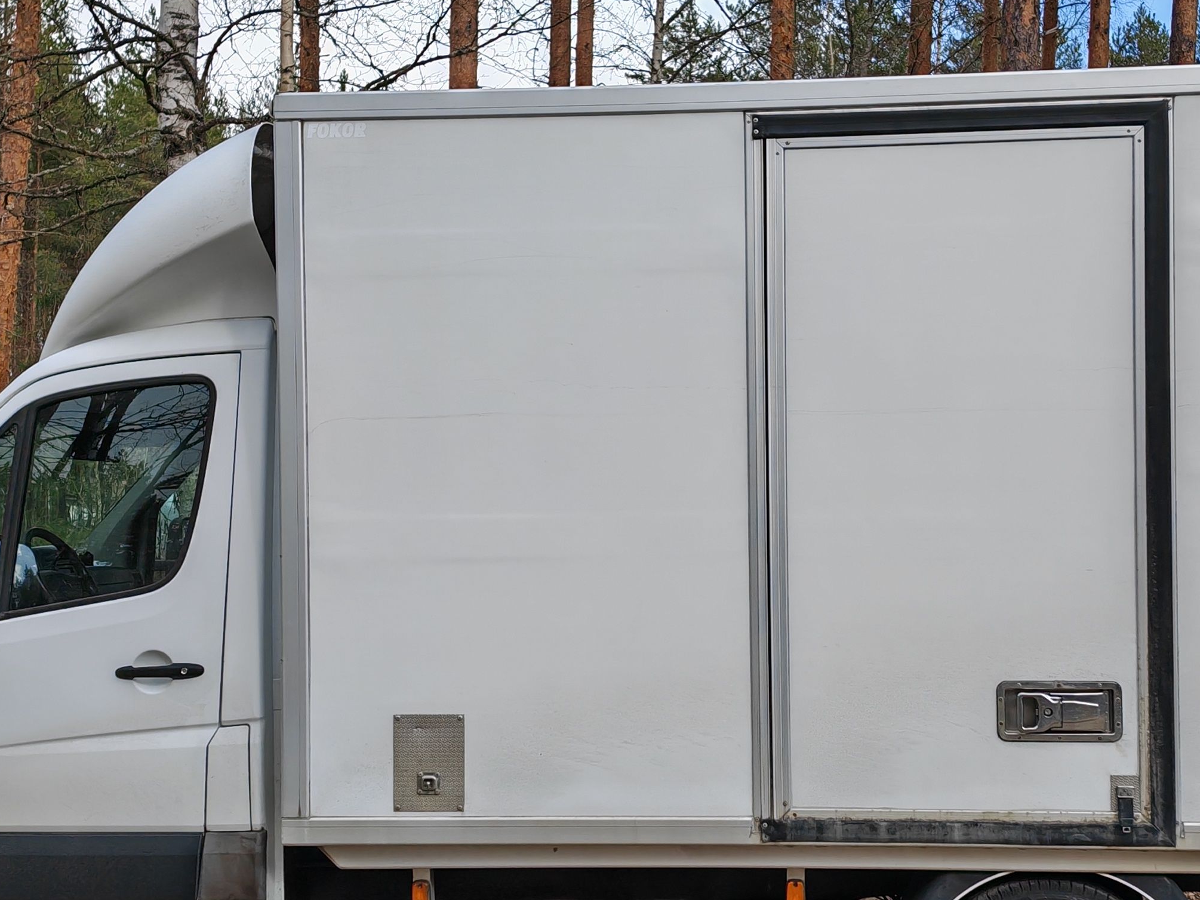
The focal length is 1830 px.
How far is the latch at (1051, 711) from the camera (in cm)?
492.4
